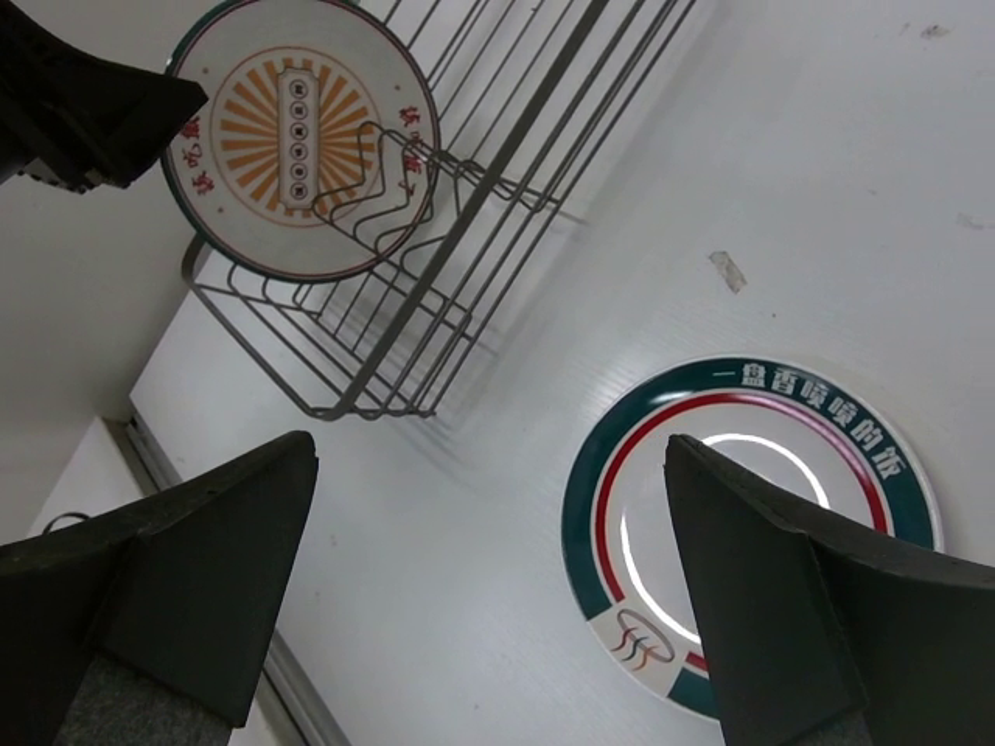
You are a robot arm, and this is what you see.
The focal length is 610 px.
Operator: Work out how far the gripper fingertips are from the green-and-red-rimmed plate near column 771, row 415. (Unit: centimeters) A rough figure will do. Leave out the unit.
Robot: 22
